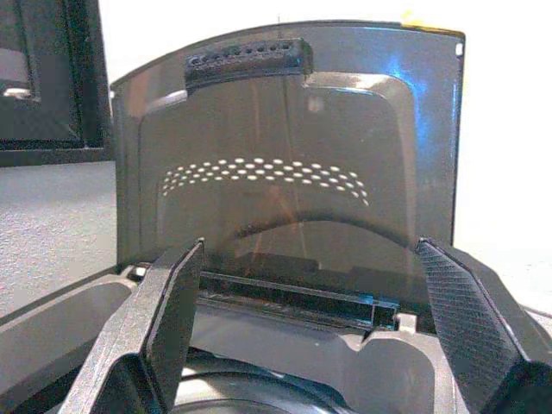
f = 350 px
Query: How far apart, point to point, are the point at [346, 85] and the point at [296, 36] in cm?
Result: 7.5
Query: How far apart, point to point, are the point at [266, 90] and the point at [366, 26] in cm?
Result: 11.8
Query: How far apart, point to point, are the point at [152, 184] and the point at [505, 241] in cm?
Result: 48.2
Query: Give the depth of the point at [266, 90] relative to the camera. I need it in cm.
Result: 37.7
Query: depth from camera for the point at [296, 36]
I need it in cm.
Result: 35.7
